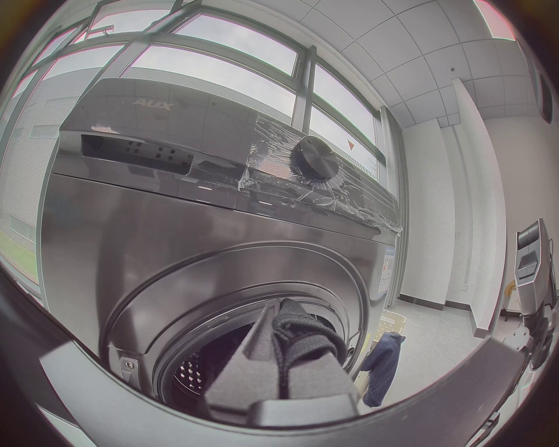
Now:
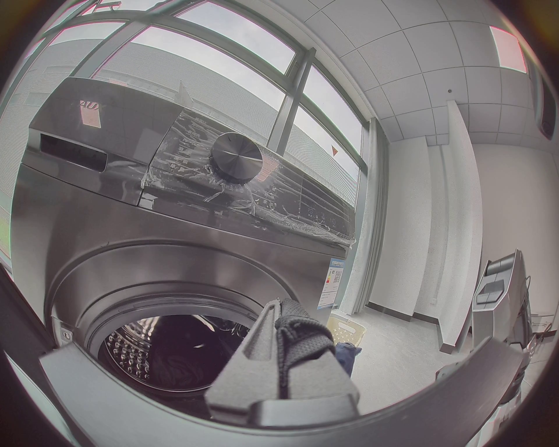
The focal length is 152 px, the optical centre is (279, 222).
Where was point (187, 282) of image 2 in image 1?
[280, 282]
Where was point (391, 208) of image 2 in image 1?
[413, 196]
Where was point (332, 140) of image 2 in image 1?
[347, 135]
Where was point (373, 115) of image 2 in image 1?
[382, 103]
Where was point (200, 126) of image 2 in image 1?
[278, 130]
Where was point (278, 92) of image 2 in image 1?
[289, 94]
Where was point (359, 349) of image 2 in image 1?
[403, 337]
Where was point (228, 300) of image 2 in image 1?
[313, 295]
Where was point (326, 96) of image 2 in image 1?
[334, 92]
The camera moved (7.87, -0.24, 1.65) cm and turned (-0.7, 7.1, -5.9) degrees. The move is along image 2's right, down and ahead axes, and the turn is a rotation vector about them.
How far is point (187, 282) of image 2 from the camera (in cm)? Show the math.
Match in image 1: (280, 282)
Lens distortion: too large to triangulate
Depth by eye ≈ 15.2 cm
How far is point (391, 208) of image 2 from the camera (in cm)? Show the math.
Match in image 1: (413, 196)
Lens distortion: too large to triangulate
Depth by eye ≈ 207.3 cm
